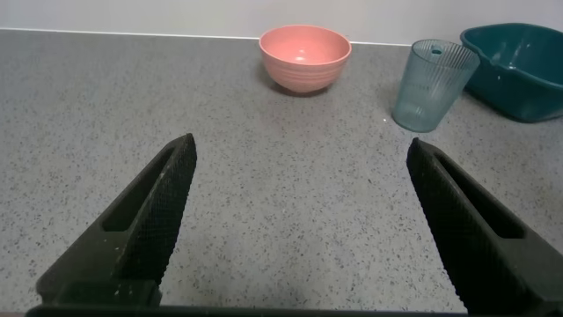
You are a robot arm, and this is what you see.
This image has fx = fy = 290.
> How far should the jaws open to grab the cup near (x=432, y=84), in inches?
about 3.0 in
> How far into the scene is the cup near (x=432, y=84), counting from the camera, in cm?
about 36.2 cm
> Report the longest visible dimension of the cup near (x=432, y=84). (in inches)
about 5.2 in
